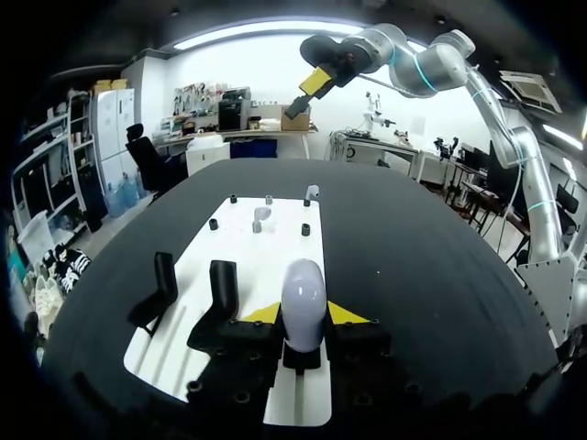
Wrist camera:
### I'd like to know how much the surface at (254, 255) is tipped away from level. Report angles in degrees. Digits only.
0

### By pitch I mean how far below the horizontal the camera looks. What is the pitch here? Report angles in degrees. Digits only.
30

